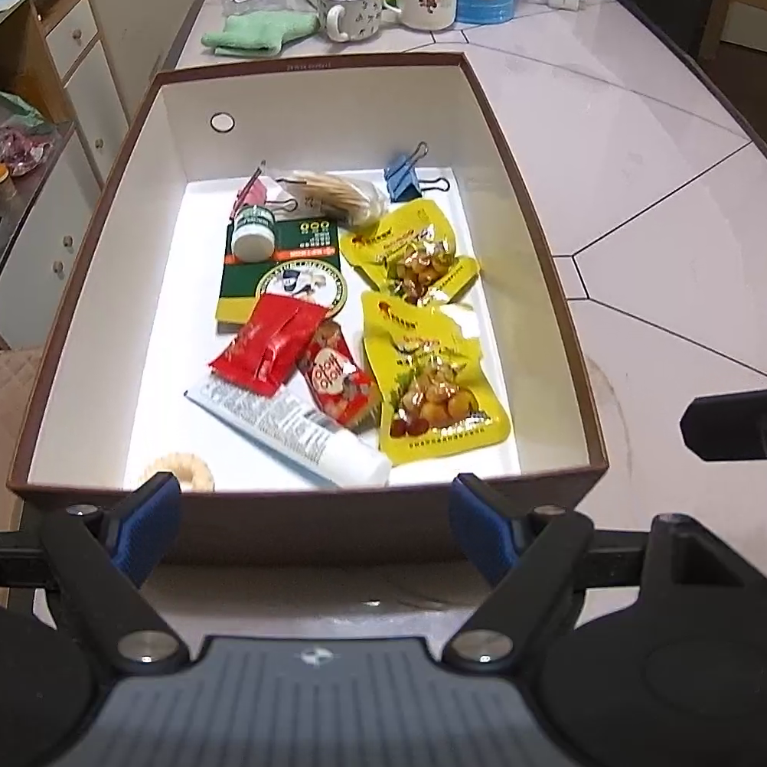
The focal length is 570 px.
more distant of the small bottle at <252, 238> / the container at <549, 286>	the small bottle
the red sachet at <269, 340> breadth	4.2 cm
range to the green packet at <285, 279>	41.2 cm
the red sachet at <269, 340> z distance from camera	35.4 cm
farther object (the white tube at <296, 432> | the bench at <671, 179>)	the bench
